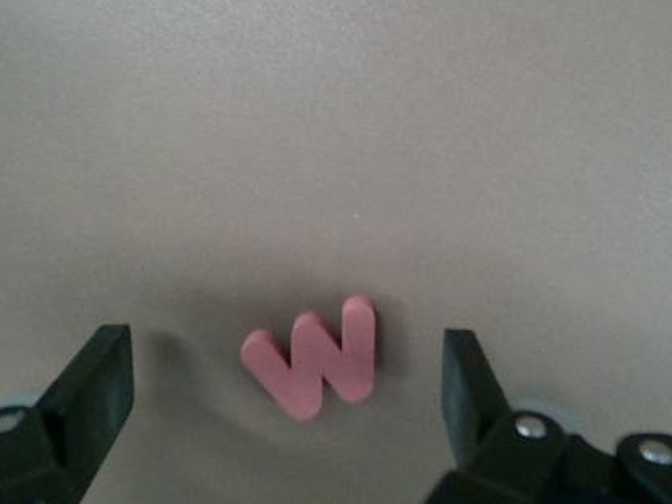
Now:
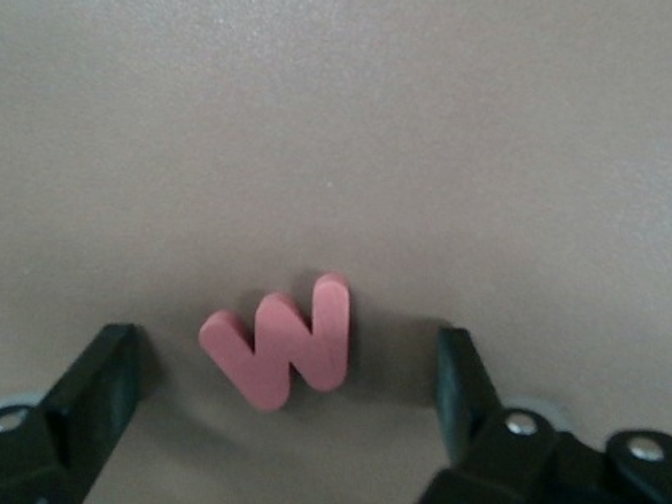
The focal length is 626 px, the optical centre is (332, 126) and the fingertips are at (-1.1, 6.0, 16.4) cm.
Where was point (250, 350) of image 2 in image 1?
[287, 365]
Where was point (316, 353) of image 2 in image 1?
[346, 368]
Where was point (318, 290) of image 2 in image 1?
[346, 311]
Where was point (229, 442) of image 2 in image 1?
[267, 447]
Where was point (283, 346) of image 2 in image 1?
[316, 361]
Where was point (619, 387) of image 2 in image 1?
[627, 393]
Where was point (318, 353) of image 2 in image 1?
[348, 368]
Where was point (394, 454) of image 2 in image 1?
[415, 458]
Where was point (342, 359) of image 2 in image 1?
[369, 374]
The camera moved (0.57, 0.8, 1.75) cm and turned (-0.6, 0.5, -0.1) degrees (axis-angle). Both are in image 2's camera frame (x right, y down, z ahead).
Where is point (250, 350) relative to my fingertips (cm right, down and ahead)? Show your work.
Same point in image 1: (287, 365)
Lens distortion: small
Without the rotation = (287, 365) rotated by (0.6, -0.5, 0.1) degrees = (281, 358)
Parallax in x = 281 − 250 = 31 px
Pixels from centre = 281 − 332 = -51 px
Depth = (focal length × move right − pixels from centre × move ahead) / parallax = (626 × 0.57 − (-51) × 1.75) / 31 = (356.82 − (-89.25)) / 31 = 446.07 / 31 = 14.4 cm
Right of the camera = (x − centre x) × depth / focal length = (250 − 332) × 14.4 / 626 = -1.9 cm
Down from the camera = (y − centre y) × depth / focal length = (350 − 126) × 14.4 / 626 = 5.2 cm
From the fingertips = (right, down, depth) − fingertips = (-1.9, 5.2, 14.4) − (-1.1, 6.0, 16.4) = (-0.8, -0.8, -2.0) cm
Between the fingers? maybe
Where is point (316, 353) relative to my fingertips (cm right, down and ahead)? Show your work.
Same point in image 1: (346, 368)
Lens distortion: small
Without the rotation = (346, 368) rotated by (0.6, -0.5, 0.1) degrees = (340, 360)
Parallax in x = 340 − 316 = 24 px
Pixels from centre = 340 − 332 = 8 px
Depth = (focal length × move right − pixels from centre × move ahead) / parallax = (626 × 0.57 − 8 × 1.75) / 24 = (356.82 − 14) / 24 = 342.82 / 24 = 14.3 cm
Right of the camera = (x − centre x) × depth / focal length = (316 − 332) × 14.3 / 626 = -0.4 cm
Down from the camera = (y − centre y) × depth / focal length = (353 − 126) × 14.3 / 626 = 5.2 cm
From the fingertips = (right, down, depth) − fingertips = (-0.4, 5.2, 14.3) − (-1.1, 6.0, 16.4) = (0.7, -0.8, -2.1) cm
Between the fingers? yes
